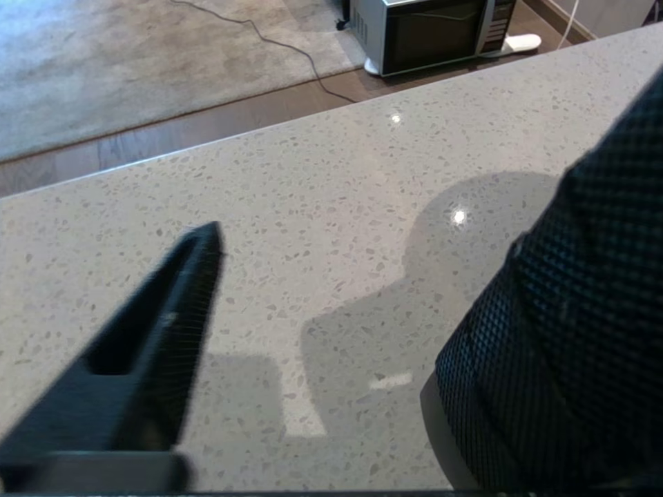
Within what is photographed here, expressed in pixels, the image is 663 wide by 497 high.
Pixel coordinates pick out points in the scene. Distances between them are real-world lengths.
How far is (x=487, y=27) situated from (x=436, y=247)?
1.571 meters

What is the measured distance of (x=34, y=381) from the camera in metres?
0.195

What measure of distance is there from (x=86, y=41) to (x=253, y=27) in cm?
71.0

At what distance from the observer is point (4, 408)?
18.9 centimetres

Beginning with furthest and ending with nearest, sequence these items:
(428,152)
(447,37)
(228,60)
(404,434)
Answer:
(228,60), (447,37), (428,152), (404,434)

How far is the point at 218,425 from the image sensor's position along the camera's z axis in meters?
0.183

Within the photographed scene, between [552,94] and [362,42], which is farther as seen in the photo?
[362,42]

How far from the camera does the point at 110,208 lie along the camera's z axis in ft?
0.805

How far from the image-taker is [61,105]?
1.677 metres

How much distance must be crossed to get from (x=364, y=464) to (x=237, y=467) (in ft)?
0.165

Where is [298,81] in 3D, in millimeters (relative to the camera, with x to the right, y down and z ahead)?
(-125, -624, 1660)

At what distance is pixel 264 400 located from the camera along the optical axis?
18.8cm

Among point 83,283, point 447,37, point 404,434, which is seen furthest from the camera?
point 447,37

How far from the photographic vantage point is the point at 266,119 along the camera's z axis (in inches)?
61.43

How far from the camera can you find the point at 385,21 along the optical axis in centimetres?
142.7

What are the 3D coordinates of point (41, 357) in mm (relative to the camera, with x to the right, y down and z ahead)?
(-130, 49, 200)

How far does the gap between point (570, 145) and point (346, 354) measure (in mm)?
189

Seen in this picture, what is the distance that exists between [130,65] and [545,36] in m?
1.625

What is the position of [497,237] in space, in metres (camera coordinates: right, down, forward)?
(0.087, -0.006, 0.230)

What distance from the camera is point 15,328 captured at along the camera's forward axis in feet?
0.681

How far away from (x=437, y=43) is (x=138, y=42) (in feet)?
4.035

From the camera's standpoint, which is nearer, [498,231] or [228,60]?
[498,231]

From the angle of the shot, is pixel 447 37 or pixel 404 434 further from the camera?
pixel 447 37
